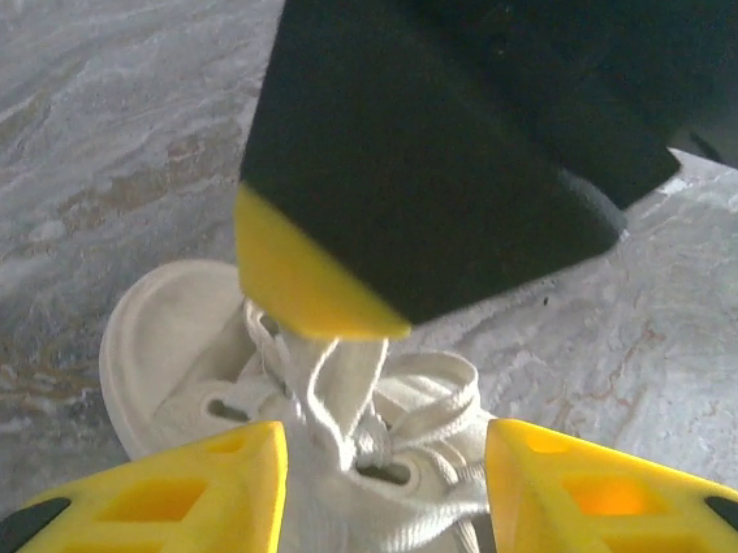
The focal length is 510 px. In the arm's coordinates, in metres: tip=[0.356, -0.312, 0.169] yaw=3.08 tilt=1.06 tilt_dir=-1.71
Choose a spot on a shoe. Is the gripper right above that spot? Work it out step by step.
Shoe: pixel (388, 496)
Where the gripper would land: (354, 509)
Offset right in the image ≈ 0.009 m
Offset up in the image ≈ 0.003 m
Image right, in the arm's axes = (cos(yaw), sin(yaw)) = (cos(3.08), sin(3.08)) = (-0.998, 0.062)
Image up, in the arm's axes = (-sin(yaw), cos(yaw)) = (-0.062, -0.998)
Move = offset right × image right + offset up × image up = 0.009 × (-0.998, 0.062) + 0.003 × (-0.062, -0.998) = (-0.009, -0.002) m
New position = tip + move = (0.356, -0.312) + (-0.009, -0.002) = (0.347, -0.314) m
Length of the move = √((-0.009)² + (-0.002)²) = 0.009 m
Lined up (within 0.02 m)? 0.009 < 0.02, so yes
